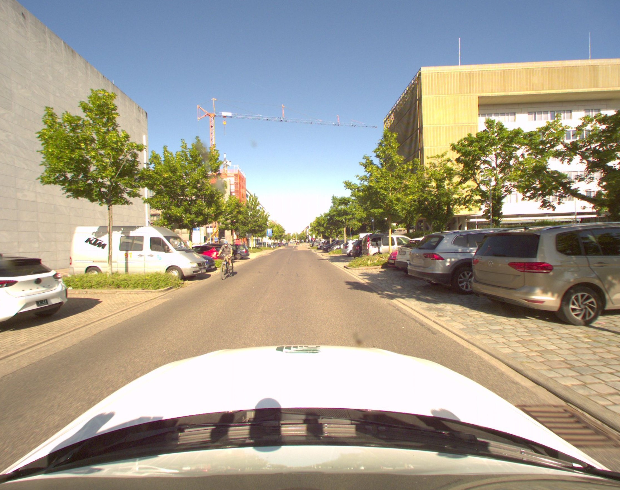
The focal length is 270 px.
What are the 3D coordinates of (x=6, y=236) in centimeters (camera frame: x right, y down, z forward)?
(-1635, -47, 1361)

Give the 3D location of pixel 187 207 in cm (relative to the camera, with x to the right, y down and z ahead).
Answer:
(-771, -233, 1652)

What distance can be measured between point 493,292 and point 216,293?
703cm

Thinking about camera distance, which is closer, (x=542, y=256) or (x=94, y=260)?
(x=542, y=256)

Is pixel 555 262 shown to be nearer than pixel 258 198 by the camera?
Yes

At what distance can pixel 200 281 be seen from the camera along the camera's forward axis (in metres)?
11.1

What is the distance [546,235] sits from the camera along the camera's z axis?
4825 millimetres

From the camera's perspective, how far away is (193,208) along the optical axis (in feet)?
53.0

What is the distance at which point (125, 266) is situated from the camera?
36.2 ft

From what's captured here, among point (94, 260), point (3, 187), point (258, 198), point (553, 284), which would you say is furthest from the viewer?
point (258, 198)

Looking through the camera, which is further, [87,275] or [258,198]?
[258,198]

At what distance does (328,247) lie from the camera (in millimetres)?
36228

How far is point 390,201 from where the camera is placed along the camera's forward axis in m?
13.8

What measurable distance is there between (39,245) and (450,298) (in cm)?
2167

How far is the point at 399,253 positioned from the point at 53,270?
10541 mm

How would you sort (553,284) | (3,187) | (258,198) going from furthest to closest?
(258,198) → (3,187) → (553,284)

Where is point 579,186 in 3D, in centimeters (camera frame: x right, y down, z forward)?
(1161, -249, 1246)

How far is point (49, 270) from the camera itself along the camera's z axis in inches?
224

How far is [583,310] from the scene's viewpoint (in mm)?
4695

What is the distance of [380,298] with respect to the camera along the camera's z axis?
713 centimetres

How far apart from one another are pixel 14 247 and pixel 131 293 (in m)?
11.9

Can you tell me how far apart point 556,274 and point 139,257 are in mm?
12963

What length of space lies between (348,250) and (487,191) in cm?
1080
